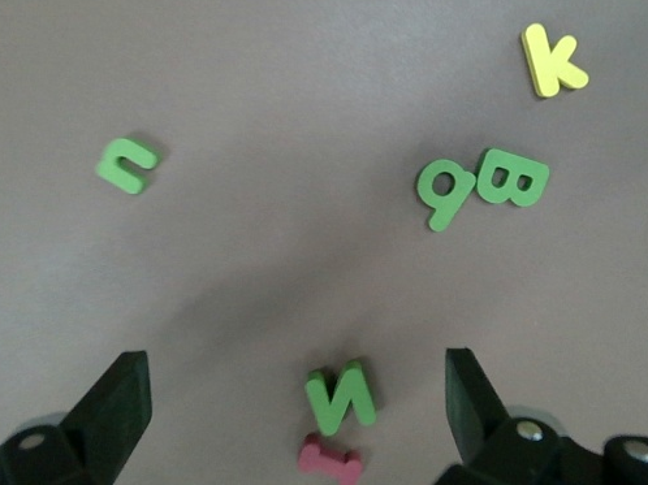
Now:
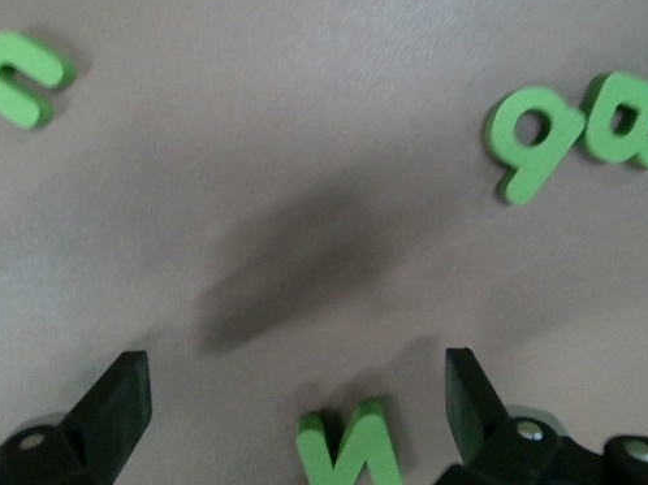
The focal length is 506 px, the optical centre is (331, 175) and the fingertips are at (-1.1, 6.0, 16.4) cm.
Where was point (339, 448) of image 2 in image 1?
[334, 391]
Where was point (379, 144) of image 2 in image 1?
[349, 195]
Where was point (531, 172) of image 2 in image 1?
[444, 211]
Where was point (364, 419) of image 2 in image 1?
[349, 372]
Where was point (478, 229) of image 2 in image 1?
[416, 247]
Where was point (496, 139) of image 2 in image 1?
[421, 192]
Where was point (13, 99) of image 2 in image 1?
[125, 177]
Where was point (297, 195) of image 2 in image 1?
[299, 227]
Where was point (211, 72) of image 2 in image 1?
[243, 153]
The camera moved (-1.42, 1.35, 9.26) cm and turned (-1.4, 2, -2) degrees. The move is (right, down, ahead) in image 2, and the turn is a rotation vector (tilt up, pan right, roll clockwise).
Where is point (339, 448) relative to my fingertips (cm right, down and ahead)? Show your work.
In image 1: (334, 391)
Lens distortion: small
Without the rotation = (334, 391) rotated by (1.4, -2, 2) degrees = (309, 376)
Parallax in y = 376 - 448 = -72 px
Pixels from centre = 376 - 175 = 201 px
Depth = (focal length · move down - pixels from centre · move ahead) / parallax = (506 · 1.35 - 201 · 9.26) / (-72) = (683.1 - 1861.26) / (-72) = -1178.16 / (-72) = 16.4 cm
Right of the camera ≈ 0.3 cm
Down from the camera ≈ 9.0 cm
From the fingertips = (right, down, depth) - fingertips = (0.3, 9.0, 16.4) - (-1.1, 6.0, 16.4) = (1.4, 3.0, 0.0) cm
Between the fingers? no
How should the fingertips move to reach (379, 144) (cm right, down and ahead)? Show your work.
In image 1: (349, 195)
Lens distortion: small
Without the rotation = (349, 195) rotated by (1.4, -2, 2) degrees = (331, 183)
Parallax in x = 331 - 379 = -48 px
Pixels from centre = 331 - 331 = 0 px
Depth = (focal length · move right - pixels from centre · move ahead) / parallax = (506 · (-1.42) - 0 · 9.26) / (-48) = (-718.52 - 0) / (-48) = -718.52 / (-48) = 15.0 cm
Right of the camera = (x - centre x) · depth / focal length = (379 - 331) · 15.0 / 506 = 1.4 cm
Down from the camera = (y - centre y) · depth / focal length = (144 - 175) · 15.0 / 506 = -0.9 cm
From the fingertips = (right, down, depth) - fingertips = (1.4, -0.9, 15.0) - (-1.1, 6.0, 16.4) = (2.5, -6.9, -1.4) cm
Between the fingers? no
